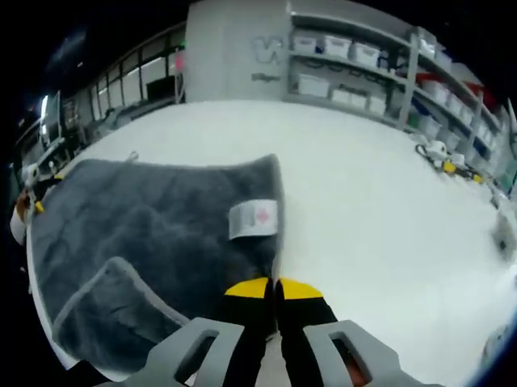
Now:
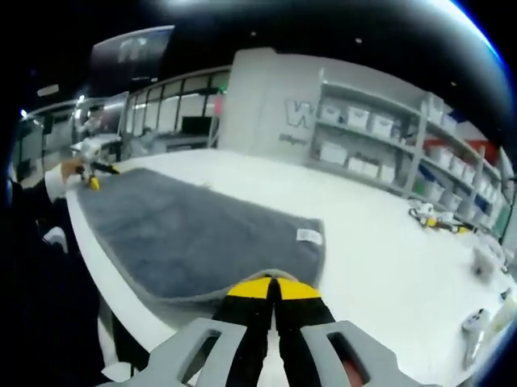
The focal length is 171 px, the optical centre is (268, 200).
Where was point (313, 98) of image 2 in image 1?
[283, 32]
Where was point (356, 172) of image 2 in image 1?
[342, 103]
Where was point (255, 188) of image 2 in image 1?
[195, 139]
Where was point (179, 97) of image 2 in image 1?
[139, 67]
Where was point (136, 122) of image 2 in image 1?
[102, 106]
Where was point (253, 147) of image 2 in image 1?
[224, 94]
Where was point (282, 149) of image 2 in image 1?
[256, 88]
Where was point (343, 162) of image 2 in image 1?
[326, 94]
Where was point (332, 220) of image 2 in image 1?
[312, 171]
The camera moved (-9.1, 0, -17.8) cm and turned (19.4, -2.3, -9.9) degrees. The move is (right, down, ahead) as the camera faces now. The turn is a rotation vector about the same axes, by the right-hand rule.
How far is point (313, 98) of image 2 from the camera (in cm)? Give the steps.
In image 1: (283, 32)
Lens distortion: too large to triangulate
Depth ≈ 239.4 cm
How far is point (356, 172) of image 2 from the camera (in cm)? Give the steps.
In image 1: (342, 103)
Lens distortion: too large to triangulate
Depth ≈ 219.0 cm
